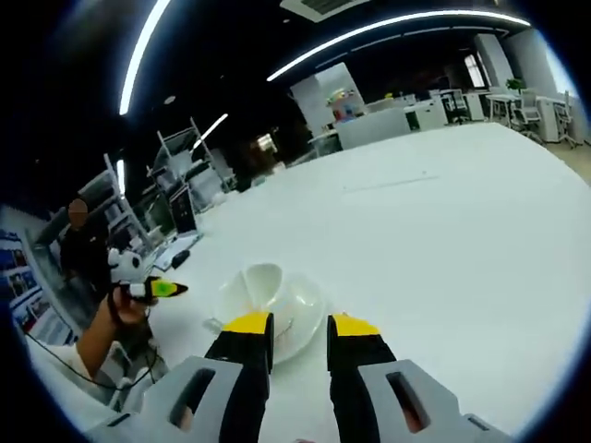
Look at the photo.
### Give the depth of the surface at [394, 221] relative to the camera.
Around 31.4 centimeters.

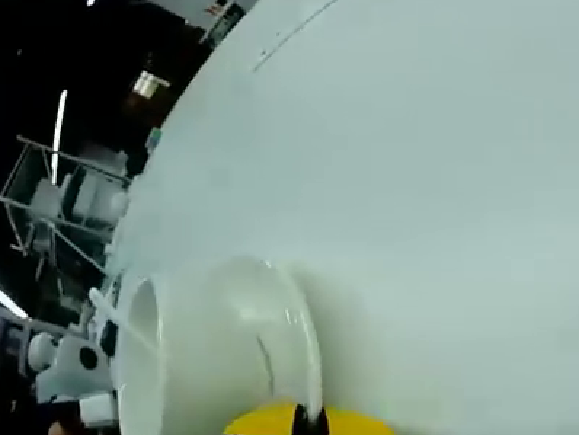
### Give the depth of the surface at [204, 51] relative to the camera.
Around 496.0 centimeters.

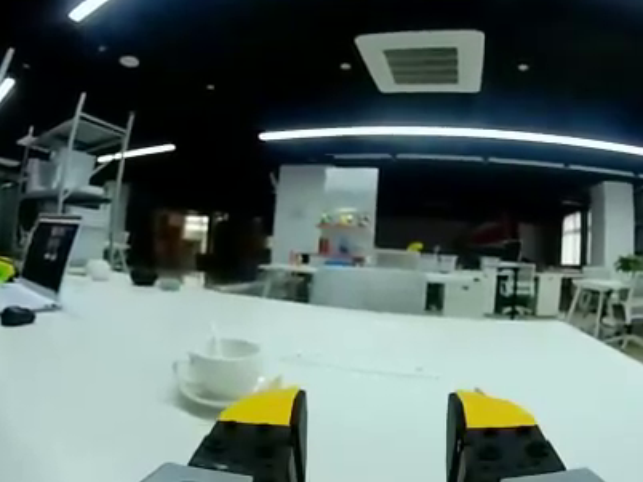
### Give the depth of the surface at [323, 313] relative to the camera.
Around 111.6 centimeters.

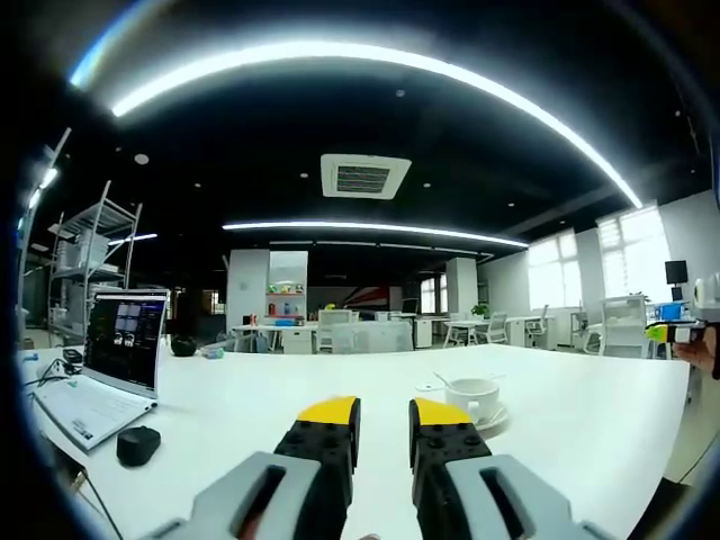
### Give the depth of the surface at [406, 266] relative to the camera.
Around 602.2 centimeters.

